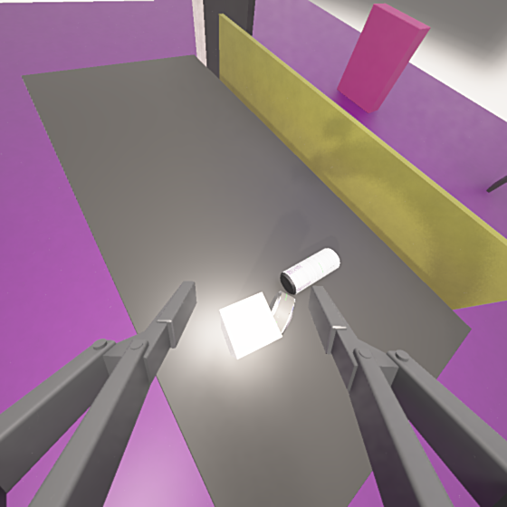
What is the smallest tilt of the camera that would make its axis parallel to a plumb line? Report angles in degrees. 27
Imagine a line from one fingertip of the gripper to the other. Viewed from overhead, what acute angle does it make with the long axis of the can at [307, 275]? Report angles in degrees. 33
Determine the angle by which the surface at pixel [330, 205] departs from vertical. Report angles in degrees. 90
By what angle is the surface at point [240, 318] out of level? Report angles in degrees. 0
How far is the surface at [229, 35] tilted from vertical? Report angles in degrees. 0
